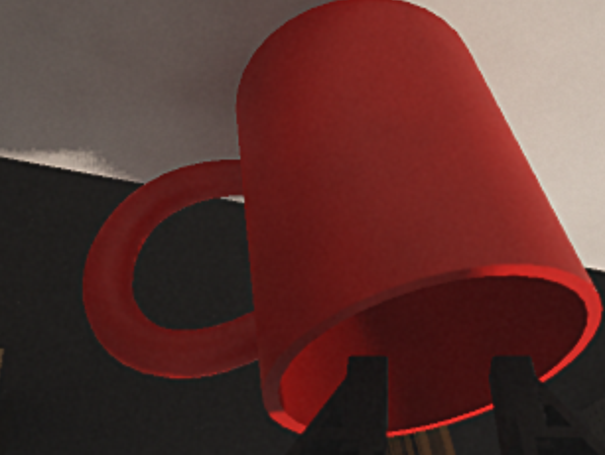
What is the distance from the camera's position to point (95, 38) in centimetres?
14.9

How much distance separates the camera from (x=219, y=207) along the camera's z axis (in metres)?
1.419

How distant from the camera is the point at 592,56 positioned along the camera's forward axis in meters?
0.164

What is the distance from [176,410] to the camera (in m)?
2.217

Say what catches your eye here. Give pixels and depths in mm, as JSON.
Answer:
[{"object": "mug", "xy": [363, 225], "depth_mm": 100}]
